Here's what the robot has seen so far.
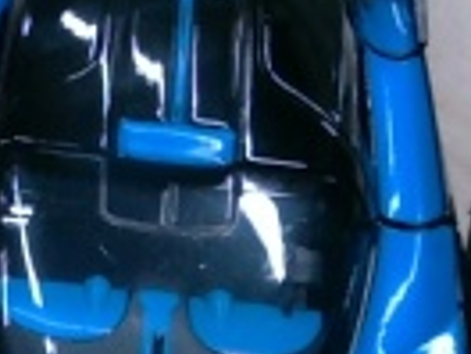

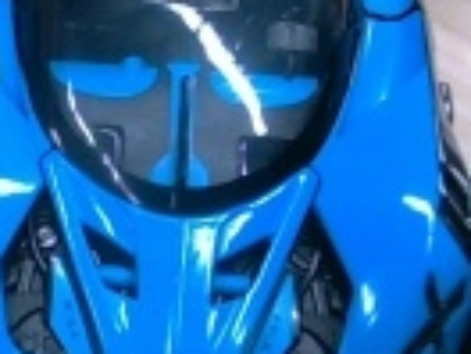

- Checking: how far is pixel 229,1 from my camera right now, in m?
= 0.098
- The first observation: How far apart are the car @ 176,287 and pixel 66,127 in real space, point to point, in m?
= 0.020
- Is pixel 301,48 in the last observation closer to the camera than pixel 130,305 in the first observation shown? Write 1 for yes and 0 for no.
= 0
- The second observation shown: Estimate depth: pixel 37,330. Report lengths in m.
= 0.083
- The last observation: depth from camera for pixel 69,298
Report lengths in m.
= 0.084
